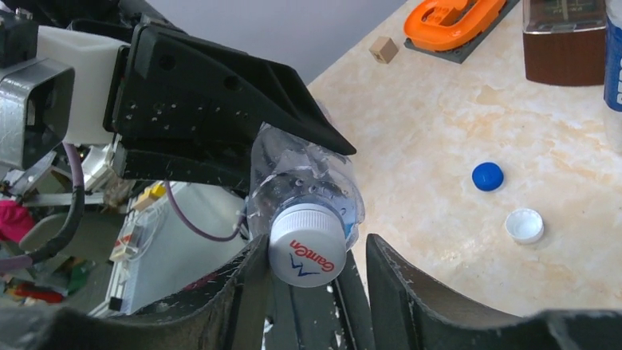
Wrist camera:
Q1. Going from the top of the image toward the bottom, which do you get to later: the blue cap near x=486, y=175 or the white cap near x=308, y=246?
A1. the white cap

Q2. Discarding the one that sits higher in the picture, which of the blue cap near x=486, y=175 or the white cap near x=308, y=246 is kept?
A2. the white cap

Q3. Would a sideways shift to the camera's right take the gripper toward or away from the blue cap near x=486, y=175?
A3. toward

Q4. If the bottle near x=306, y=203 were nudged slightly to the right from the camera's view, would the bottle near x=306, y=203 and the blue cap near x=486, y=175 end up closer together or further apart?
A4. closer together

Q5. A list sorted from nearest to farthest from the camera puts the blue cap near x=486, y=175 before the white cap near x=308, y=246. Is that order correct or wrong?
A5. wrong

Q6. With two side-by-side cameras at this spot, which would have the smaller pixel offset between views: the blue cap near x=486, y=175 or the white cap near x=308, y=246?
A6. the blue cap

